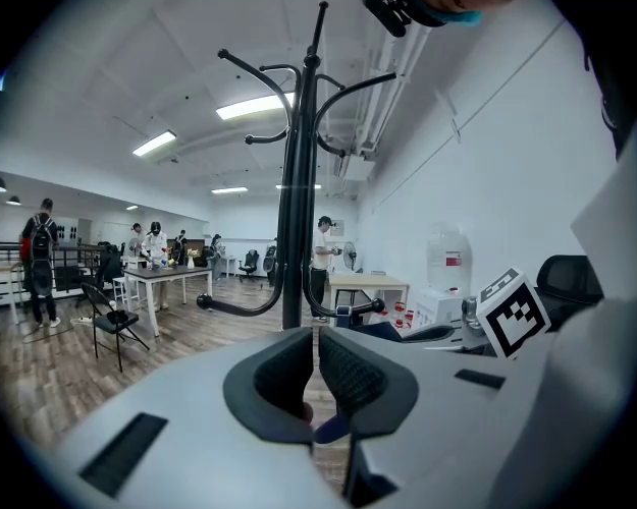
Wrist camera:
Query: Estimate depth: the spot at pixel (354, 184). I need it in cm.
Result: 462.9 cm.
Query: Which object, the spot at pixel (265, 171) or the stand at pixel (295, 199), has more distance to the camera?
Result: The spot at pixel (265, 171).
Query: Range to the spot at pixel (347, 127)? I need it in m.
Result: 2.429 m.
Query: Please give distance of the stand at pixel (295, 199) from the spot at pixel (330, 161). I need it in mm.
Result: 3704 mm.
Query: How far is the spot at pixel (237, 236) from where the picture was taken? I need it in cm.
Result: 540.8 cm.
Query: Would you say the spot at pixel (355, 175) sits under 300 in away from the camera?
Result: Yep.
